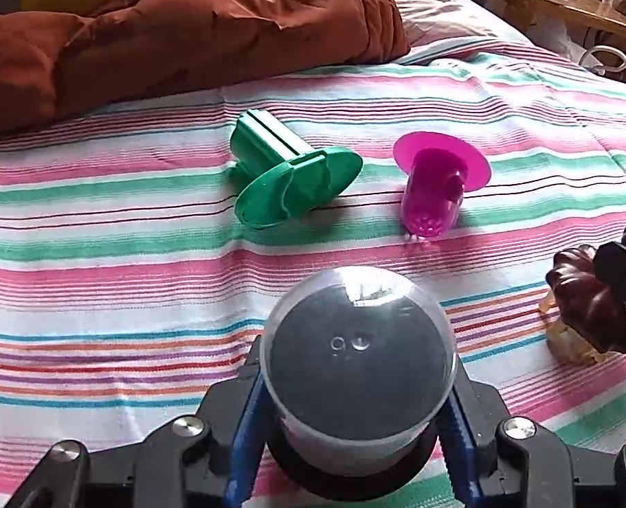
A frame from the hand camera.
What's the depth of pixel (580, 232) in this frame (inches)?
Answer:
It's 9.2 in away.
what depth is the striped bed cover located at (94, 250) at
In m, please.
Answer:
The camera is 0.193 m from the striped bed cover located at (94, 250).
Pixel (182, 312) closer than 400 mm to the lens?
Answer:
yes
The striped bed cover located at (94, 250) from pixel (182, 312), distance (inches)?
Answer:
It's about 2.4 in.
